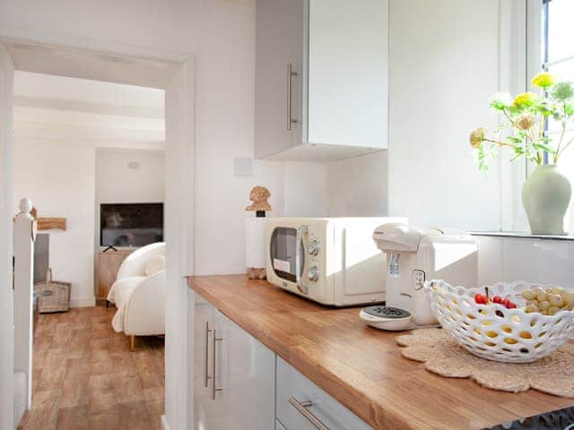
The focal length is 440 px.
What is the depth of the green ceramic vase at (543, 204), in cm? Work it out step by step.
Edge pixels: (546, 164), (546, 235)
Actual span ≈ 23.0 cm
Apparent span = 235 - 164 = 71 px
Depth = focal length · actual span / apparent span = 440 · 23.0 / 71 = 142.5 cm
